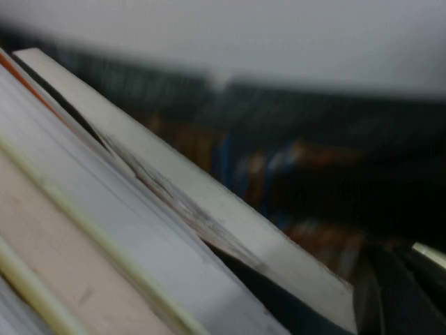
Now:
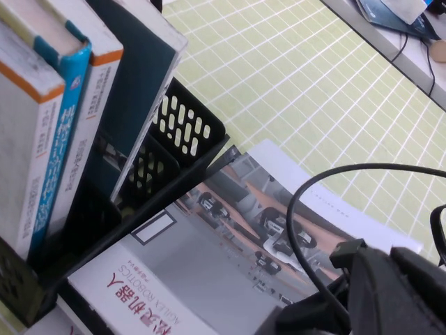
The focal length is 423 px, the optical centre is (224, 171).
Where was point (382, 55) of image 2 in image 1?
out of view
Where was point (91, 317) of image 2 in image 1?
out of view
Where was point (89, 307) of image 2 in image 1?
out of view
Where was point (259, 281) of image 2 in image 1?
out of view
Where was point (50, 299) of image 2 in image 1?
out of view
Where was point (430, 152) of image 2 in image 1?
out of view
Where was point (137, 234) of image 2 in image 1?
out of view
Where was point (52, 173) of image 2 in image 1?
out of view
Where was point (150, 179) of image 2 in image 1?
out of view
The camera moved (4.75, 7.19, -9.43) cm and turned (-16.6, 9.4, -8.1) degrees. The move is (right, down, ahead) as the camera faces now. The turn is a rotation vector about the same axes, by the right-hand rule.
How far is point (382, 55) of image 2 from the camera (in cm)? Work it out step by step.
Same point in image 1: out of view, so can't triangulate
Depth: about 94.1 cm
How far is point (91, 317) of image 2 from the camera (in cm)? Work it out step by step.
Same point in image 1: out of view, so can't triangulate
Depth: about 34.3 cm
